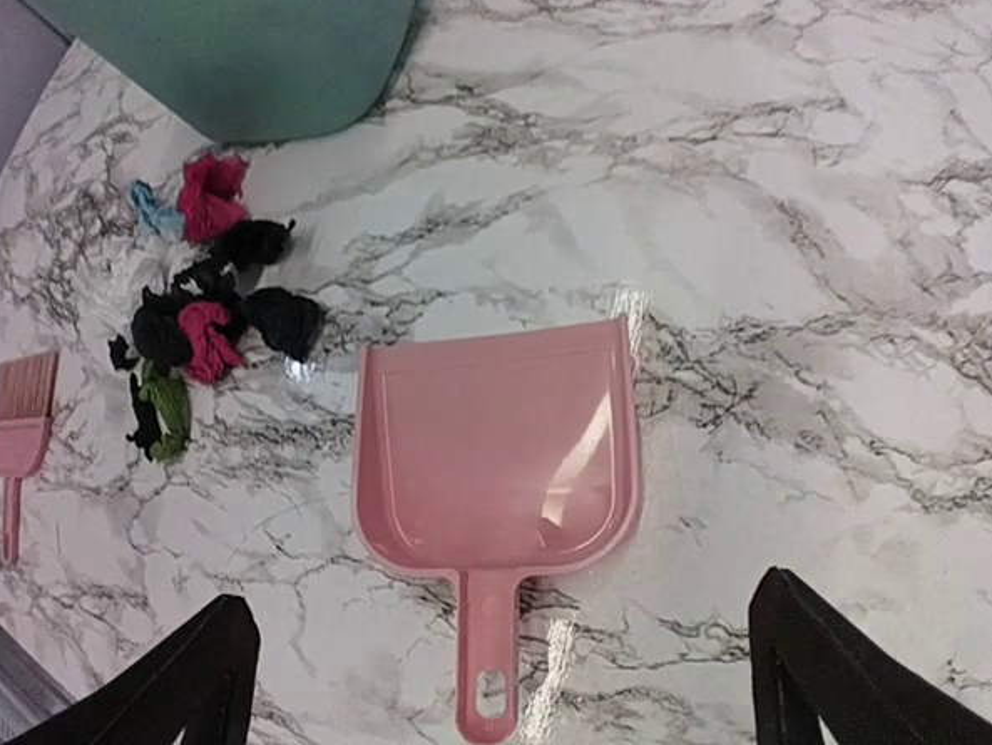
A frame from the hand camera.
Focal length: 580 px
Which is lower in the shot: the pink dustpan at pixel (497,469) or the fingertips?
The fingertips
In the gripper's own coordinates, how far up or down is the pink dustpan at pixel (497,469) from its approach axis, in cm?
down 9.8
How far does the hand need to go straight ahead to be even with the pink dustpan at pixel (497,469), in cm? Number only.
16.8
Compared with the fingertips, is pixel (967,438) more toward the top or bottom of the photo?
Top
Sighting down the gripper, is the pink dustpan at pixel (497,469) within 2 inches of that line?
Nope
